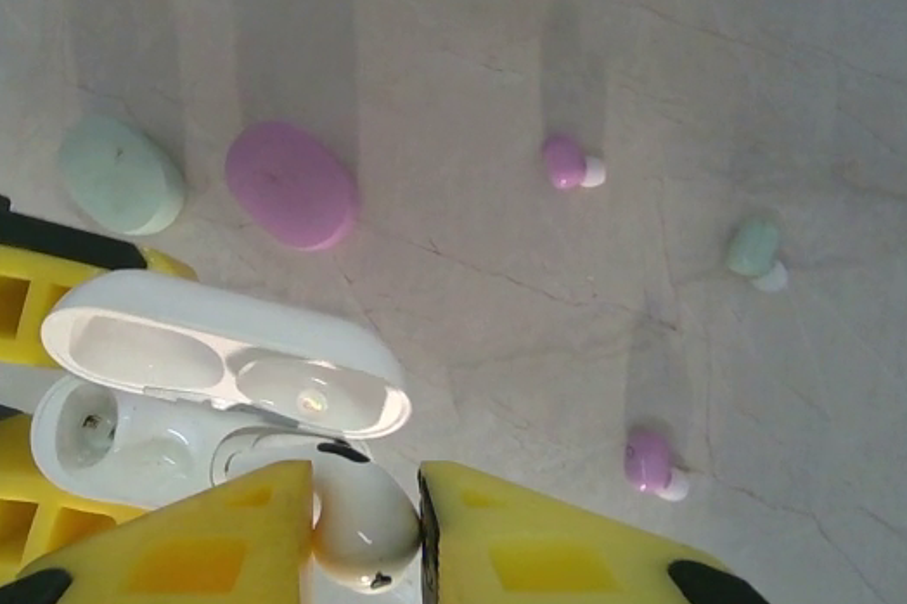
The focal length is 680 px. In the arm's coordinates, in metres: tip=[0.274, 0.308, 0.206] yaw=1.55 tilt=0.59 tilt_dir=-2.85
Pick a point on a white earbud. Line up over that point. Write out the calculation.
White earbud: pixel (369, 537)
Going straight down, the gripper lands at: (366, 497)
Gap right in the image: about 0.001 m
Gap up in the image: about -0.004 m
Image right, in the arm's axes = (cos(yaw), sin(yaw)) = (cos(1.55), sin(1.55)) = (0.021, 1.000)
Image up, in the arm's axes = (-sin(yaw), cos(yaw)) = (-1.000, 0.021)
Move = gap right * image right + gap up * image up = 0.001 * (0.021, 1.000) + (-0.004) * (-1.000, 0.021) = (0.004, 0.001) m
New position = tip + move = (0.274, 0.308) + (0.004, 0.001) = (0.278, 0.309) m
Distance to move = sqrt(0.004^2 + 0.001^2) = 0.004 m
Lined up before moving (within 0.02 m)? 0.004 < 0.02, so yes
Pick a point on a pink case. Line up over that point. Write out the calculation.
Pink case: pixel (291, 184)
Going straight down, the gripper lands at: (366, 497)
Gap right in the image: about -0.064 m
Gap up in the image: about 0.076 m
Image right, in the arm's axes = (cos(yaw), sin(yaw)) = (cos(1.55), sin(1.55)) = (0.021, 1.000)
Image up, in the arm's axes = (-sin(yaw), cos(yaw)) = (-1.000, 0.021)
Move = gap right * image right + gap up * image up = -0.064 * (0.021, 1.000) + 0.076 * (-1.000, 0.021) = (-0.077, -0.062) m
New position = tip + move = (0.274, 0.308) + (-0.077, -0.062) = (0.197, 0.246) m
Distance to move = sqrt((-0.077)^2 + (-0.062)^2) = 0.099 m
Lined up before moving (within 0.02 m)? 0.099 >= 0.02, so no
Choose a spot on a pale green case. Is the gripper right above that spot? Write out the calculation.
Pale green case: pixel (122, 170)
Going straight down, the gripper lands at: (366, 497)
Gap right in the image: about -0.141 m
Gap up in the image: about 0.086 m
Image right, in the arm's axes = (cos(yaw), sin(yaw)) = (cos(1.55), sin(1.55)) = (0.021, 1.000)
Image up, in the arm's axes = (-sin(yaw), cos(yaw)) = (-1.000, 0.021)
Move = gap right * image right + gap up * image up = -0.141 * (0.021, 1.000) + 0.086 * (-1.000, 0.021) = (-0.089, -0.139) m
New position = tip + move = (0.274, 0.308) + (-0.089, -0.139) = (0.185, 0.169) m
Distance to move = sqrt((-0.089)^2 + (-0.139)^2) = 0.165 m
Lined up (within 0.02 m)? 0.165 >= 0.02, so no
